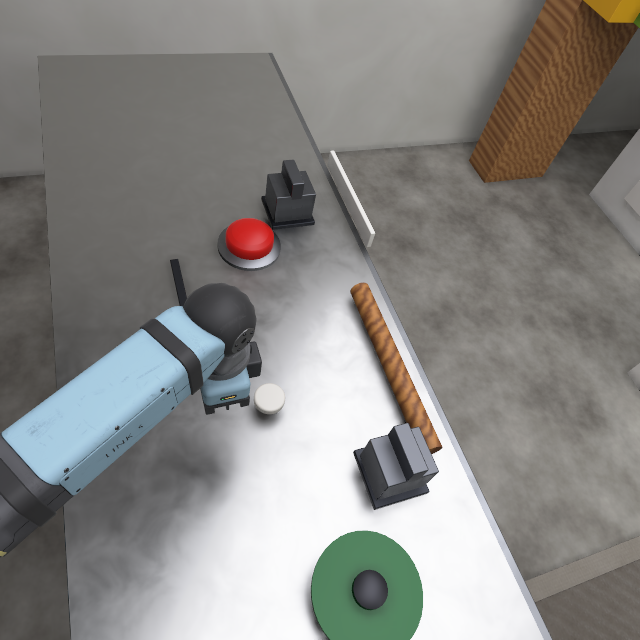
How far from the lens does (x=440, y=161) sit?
274.2 centimetres

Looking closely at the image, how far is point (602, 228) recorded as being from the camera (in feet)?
8.66

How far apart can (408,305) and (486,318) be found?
34.0 centimetres

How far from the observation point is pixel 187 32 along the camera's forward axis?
6.344ft

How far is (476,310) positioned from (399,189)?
76.3 centimetres

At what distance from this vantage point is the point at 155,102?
1192mm

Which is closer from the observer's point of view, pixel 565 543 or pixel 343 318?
pixel 343 318

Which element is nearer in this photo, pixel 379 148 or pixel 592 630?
pixel 592 630

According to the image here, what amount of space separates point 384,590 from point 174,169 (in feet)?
2.87

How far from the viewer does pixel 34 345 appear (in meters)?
1.77

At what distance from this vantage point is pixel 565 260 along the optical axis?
2454 mm

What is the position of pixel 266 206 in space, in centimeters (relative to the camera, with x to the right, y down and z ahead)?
(-10.9, -23.0, 104.2)

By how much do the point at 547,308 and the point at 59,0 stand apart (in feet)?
7.22

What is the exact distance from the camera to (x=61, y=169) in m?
1.02

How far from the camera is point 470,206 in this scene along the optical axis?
256.9 centimetres

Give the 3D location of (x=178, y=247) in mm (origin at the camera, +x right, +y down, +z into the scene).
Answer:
(-264, -135, 957)

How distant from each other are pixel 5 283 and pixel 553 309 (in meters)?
2.22

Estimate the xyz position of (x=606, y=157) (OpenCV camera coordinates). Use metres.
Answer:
(1.688, -0.957, 3.024)

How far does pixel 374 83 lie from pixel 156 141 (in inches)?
61.70

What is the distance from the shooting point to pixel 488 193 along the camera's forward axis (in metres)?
2.65

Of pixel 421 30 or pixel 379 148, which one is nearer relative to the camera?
pixel 421 30

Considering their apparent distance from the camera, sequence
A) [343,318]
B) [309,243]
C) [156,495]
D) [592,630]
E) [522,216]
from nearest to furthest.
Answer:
[156,495] < [343,318] < [309,243] < [592,630] < [522,216]

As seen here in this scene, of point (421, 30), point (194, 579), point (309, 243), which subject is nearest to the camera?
point (194, 579)
